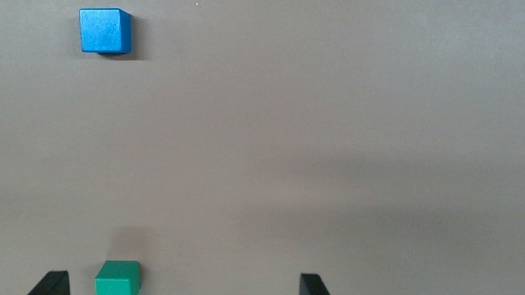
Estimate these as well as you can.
To move the blue block at (105, 27) closer to the middle of the picture, which way would it have to go, right or left? Answer in JSON.
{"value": "right"}

Where, left or right, would the green cube at (118, 276) be in a left-right mirrored copy of the picture? Answer in JSON.
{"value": "right"}

With 12 o'clock as straight ahead, which is closer to the direction of the green cube at (118, 276) for a viewer at the camera looking where it looks: 9 o'clock or 3 o'clock? Answer in JSON.
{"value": "9 o'clock"}

Seen from the wrist camera, should the robot steer its gripper right or left to retreat from the blue block at (105, 27)? Answer in JSON.
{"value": "right"}

